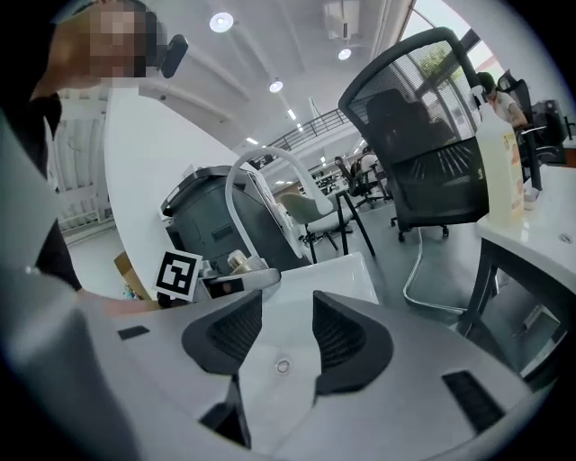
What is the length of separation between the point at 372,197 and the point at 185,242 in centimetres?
279.3

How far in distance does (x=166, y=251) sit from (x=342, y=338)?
219 millimetres

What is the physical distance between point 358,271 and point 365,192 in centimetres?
246.4

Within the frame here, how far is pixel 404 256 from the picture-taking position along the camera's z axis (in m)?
0.81

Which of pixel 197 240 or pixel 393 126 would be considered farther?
pixel 197 240

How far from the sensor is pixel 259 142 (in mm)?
5335

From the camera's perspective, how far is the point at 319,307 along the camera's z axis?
9.2cm

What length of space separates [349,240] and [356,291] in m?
1.37

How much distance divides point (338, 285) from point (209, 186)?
0.64 metres

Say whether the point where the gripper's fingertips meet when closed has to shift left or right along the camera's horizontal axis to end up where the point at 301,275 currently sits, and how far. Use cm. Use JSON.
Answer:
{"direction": "right", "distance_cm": 4.3}

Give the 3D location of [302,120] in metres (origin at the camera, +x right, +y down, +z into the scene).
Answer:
(0.601, -4.286, 4.625)

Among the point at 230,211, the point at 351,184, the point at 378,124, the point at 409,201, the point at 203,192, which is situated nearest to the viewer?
the point at 230,211

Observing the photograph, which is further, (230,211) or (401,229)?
(401,229)

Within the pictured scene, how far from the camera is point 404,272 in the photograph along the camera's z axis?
0.69 meters

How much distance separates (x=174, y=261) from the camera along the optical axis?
0.15 metres

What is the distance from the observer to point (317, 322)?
9.5 cm

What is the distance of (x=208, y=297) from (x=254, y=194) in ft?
2.21

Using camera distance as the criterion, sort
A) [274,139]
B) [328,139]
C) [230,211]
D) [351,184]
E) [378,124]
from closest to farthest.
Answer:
[230,211]
[378,124]
[351,184]
[328,139]
[274,139]

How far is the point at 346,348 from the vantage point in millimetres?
62

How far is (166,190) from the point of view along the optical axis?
138.3cm

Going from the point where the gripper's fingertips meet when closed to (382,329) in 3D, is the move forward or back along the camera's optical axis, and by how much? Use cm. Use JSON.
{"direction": "back", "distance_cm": 5.8}

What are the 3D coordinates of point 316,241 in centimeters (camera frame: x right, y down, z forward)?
(40.6, 21.2, 190.7)

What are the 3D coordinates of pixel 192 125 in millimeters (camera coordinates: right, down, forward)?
(-1963, -2080, 2055)

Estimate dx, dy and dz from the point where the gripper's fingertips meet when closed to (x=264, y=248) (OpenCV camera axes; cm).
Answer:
(-10.8, 5.4, 54.2)

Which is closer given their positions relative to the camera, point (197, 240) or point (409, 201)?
point (409, 201)

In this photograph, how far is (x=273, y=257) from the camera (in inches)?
26.66

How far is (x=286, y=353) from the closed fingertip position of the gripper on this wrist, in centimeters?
33.4
